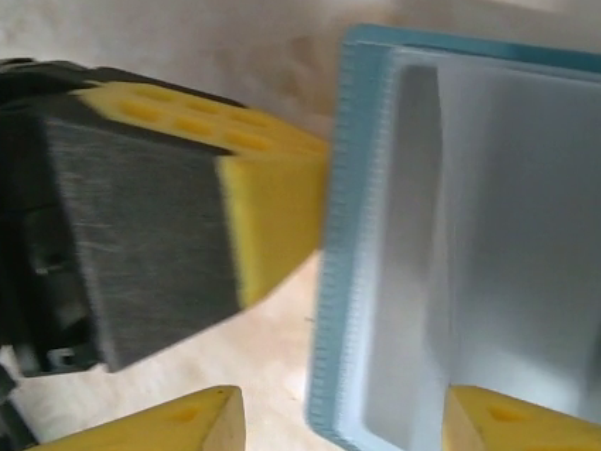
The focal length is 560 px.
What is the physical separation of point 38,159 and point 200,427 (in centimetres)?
6.5

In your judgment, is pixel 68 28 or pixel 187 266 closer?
pixel 187 266

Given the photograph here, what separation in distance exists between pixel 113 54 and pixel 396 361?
17.3 centimetres

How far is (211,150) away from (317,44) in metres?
0.05

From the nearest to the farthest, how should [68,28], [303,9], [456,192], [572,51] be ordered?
[572,51] → [456,192] → [303,9] → [68,28]

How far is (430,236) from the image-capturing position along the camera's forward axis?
0.12 m

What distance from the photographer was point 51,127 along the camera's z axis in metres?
0.10

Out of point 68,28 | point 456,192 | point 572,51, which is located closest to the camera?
point 572,51

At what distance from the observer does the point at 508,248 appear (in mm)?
106

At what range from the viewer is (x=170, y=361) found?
0.773ft

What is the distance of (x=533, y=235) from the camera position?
4.01 inches

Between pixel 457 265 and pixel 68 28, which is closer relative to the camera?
pixel 457 265

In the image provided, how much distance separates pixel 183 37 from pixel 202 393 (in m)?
0.14

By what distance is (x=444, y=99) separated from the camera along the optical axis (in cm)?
10.7

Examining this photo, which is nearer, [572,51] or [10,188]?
[572,51]

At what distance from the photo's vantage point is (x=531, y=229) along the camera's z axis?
0.335ft

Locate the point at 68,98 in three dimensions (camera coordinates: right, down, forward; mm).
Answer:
(-48, -26, 117)

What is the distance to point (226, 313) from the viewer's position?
0.403 ft

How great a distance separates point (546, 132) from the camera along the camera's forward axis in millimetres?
96

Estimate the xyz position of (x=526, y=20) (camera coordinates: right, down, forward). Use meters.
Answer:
(0.042, -0.039, 0.100)

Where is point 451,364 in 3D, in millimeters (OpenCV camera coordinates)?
(34, 31, 122)

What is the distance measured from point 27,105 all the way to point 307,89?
0.07 m
